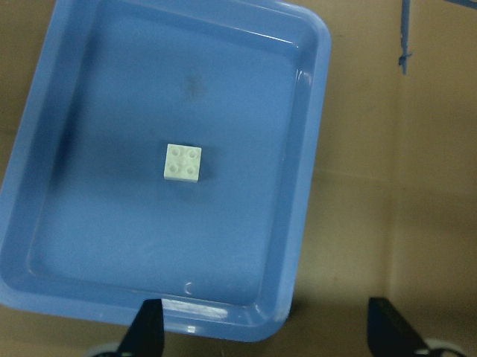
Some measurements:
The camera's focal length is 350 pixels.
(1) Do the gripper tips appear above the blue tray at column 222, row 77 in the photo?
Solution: no
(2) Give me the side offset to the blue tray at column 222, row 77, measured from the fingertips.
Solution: 3.4 centimeters to the left
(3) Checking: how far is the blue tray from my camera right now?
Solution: about 37.5 centimeters
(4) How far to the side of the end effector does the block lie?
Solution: 7.0 centimeters to the left
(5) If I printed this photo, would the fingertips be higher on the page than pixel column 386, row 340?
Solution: yes
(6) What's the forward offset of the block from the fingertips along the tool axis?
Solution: about 18.4 centimeters
